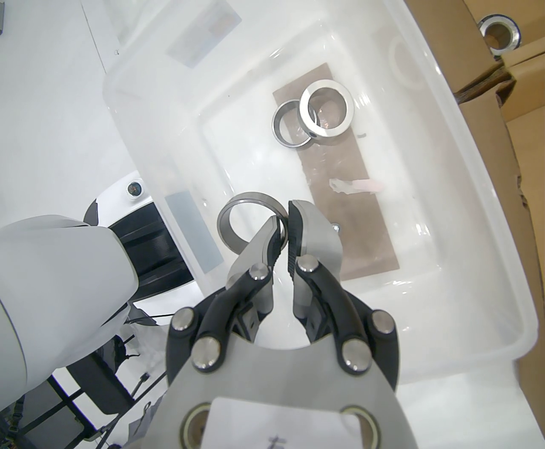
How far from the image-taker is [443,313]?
8.06 inches

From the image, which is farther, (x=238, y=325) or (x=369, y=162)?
(x=369, y=162)

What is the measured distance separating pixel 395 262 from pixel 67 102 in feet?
5.420

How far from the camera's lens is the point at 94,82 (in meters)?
0.967

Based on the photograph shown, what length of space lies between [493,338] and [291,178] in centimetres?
27.2

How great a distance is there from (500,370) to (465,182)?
213 millimetres

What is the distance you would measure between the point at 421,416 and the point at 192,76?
0.490m

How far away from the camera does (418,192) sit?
0.192 metres

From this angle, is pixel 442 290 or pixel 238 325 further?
pixel 442 290

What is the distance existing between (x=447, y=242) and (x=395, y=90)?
6.30 inches

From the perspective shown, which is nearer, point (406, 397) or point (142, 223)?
point (406, 397)

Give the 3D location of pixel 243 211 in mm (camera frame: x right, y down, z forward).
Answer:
(-56, 2, 237)

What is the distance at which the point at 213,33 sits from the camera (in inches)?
8.00

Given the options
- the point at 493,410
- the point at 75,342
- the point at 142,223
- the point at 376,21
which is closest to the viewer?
the point at 376,21

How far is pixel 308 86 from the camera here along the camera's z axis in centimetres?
18.4

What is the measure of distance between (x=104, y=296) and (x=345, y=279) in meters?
0.377

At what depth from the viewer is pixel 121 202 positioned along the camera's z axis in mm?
659

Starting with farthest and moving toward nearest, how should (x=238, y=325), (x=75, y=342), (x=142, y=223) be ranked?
(x=142, y=223) > (x=75, y=342) > (x=238, y=325)

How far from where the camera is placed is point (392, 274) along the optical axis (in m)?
0.210

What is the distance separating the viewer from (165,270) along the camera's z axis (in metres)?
0.681

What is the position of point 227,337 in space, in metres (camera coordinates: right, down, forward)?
(-0.020, 0.041, 0.061)

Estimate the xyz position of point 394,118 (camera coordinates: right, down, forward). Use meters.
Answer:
(0.104, -0.090, 0.186)

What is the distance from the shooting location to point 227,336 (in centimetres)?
6.1
